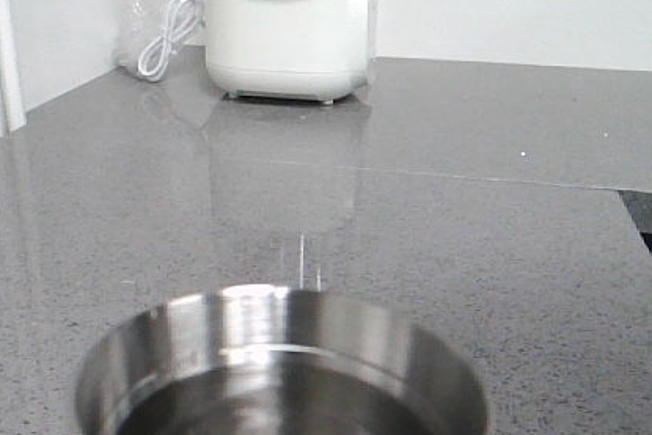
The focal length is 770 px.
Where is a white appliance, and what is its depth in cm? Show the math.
Pixel: (296, 44)
Edge pixels: (206, 32), (374, 32)
Span in the image = 374 − 206 = 168 px
Physical span ≈ 20.7 cm
Depth = focal length × physical span ÷ span in the image = 770 × 20.7 ÷ 168 = 94.9 cm
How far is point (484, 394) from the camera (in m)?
0.085
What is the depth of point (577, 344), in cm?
46.0
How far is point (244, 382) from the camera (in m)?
0.108
